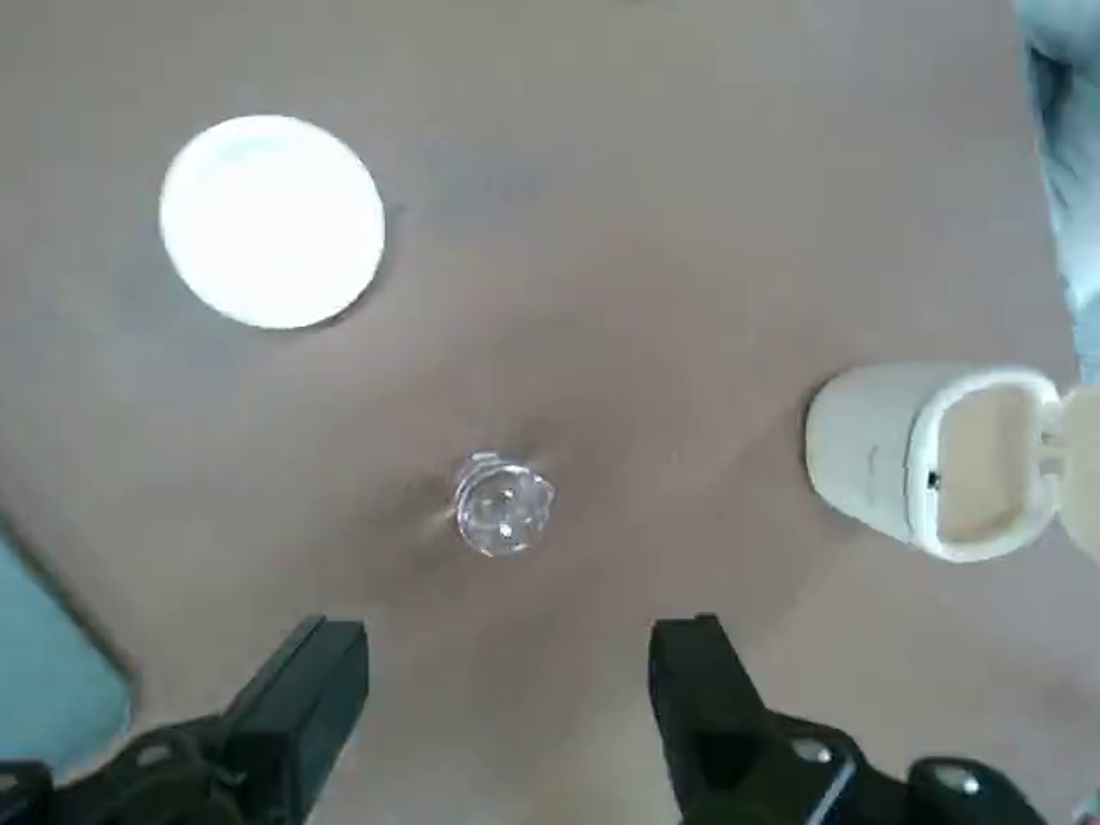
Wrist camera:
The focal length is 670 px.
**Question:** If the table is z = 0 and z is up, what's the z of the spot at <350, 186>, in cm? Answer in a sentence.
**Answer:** Measured up from the table, the spot at <350, 186> is at 3.5 cm.

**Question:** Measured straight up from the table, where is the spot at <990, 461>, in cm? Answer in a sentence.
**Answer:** The spot at <990, 461> is 10.6 cm above the table.

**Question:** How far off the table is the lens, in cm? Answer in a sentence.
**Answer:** The camera is 46.9 cm above the table.

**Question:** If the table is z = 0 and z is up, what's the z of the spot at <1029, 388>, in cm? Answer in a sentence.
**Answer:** Measured up from the table, the spot at <1029, 388> is at 13.1 cm.

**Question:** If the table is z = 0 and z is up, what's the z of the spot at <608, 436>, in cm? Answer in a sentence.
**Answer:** Relative to the table, the height of the spot at <608, 436> is 0.0 cm.

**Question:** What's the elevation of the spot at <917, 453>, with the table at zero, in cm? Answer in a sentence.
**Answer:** The spot at <917, 453> is 13.2 cm above the table.

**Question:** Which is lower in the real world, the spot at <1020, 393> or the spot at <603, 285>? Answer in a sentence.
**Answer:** The one that's lower is the spot at <603, 285>.

